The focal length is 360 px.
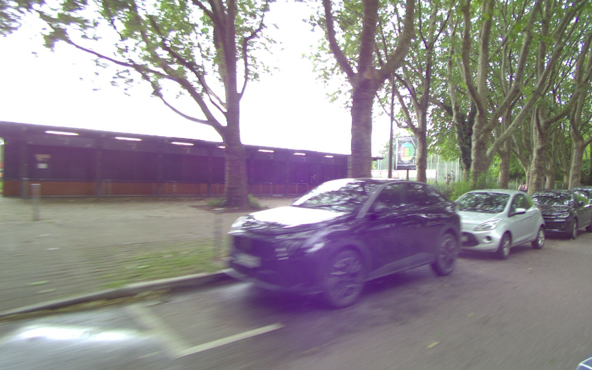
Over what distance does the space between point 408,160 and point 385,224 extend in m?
27.0

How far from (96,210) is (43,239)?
563 centimetres

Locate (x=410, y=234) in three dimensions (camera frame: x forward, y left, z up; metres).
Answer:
(5.45, -1.74, -0.72)

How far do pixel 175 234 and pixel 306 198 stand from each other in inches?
160

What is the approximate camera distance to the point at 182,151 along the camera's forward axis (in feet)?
68.6

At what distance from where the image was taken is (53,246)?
22.5 feet

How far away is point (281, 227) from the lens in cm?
434

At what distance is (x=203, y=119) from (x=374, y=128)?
24.9 ft

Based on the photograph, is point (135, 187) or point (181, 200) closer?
point (181, 200)

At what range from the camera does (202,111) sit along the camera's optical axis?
1541 cm

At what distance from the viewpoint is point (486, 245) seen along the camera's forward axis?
25.1ft

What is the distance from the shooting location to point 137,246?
7278 mm

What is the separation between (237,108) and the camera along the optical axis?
14925 mm

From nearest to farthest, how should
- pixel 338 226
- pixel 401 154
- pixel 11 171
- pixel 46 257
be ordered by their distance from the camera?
pixel 338 226 < pixel 46 257 < pixel 11 171 < pixel 401 154

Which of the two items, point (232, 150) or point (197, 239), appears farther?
point (232, 150)

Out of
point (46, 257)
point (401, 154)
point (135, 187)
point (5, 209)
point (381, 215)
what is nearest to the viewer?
point (381, 215)

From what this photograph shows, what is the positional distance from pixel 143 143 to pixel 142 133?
1.15 metres

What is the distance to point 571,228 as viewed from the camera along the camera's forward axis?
424 inches

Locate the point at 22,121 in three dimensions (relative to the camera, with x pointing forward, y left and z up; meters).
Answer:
(15.59, 11.69, 2.62)

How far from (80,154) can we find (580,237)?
21841 millimetres

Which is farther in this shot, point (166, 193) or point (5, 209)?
point (166, 193)

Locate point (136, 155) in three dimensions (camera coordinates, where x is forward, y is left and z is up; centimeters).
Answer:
(2072, 911, 159)

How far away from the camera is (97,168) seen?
18167 mm
